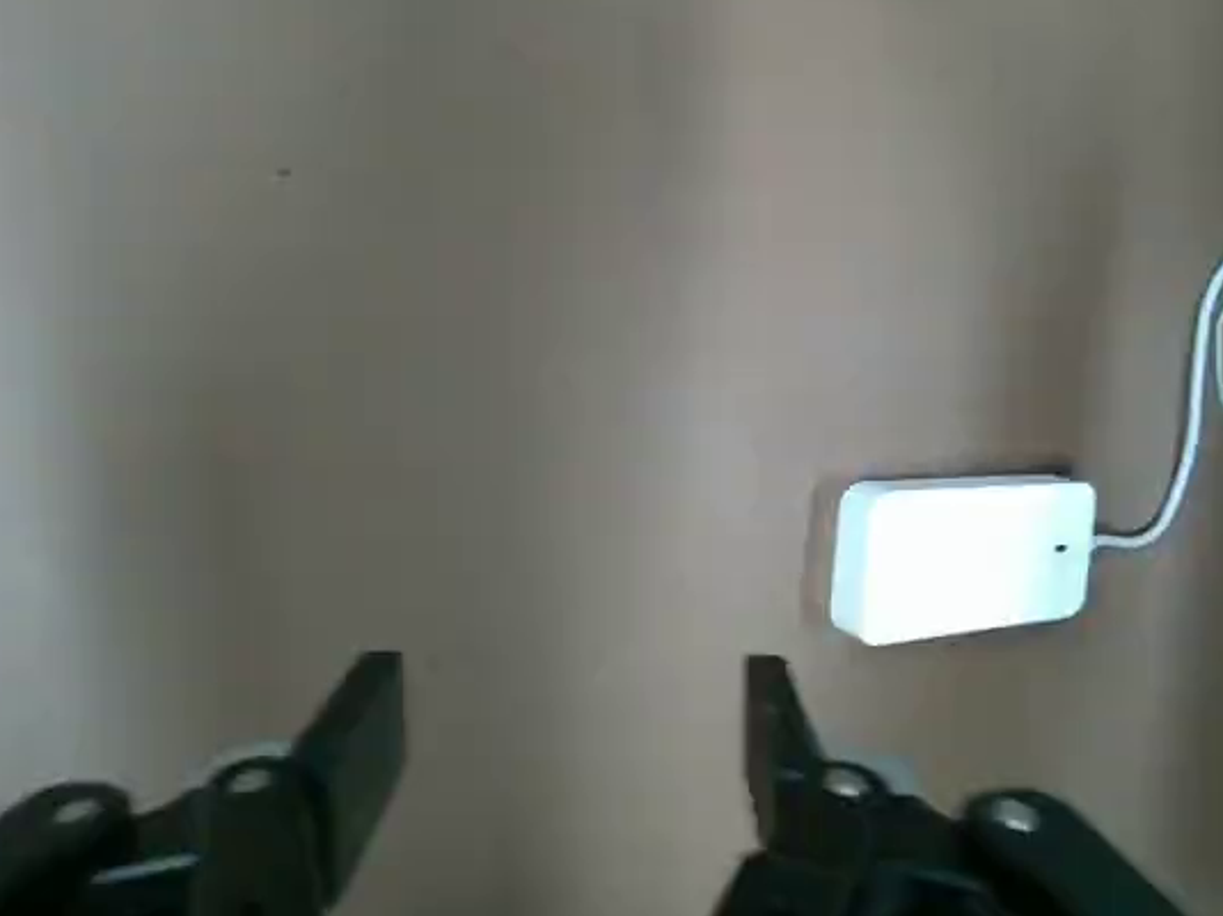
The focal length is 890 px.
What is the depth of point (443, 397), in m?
0.392
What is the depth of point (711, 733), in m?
0.478
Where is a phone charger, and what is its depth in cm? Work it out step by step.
Pixel: (944, 555)
Edge pixels: (959, 480), (964, 633)
Size in pixels = √((964 - 959)² + (633 - 480)²) = 153 px
Physical size ≈ 9.1 cm
Depth = focal length × physical size / size in pixels = 890 × 9.1 / 153 = 52.9 cm
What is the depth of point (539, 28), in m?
0.392
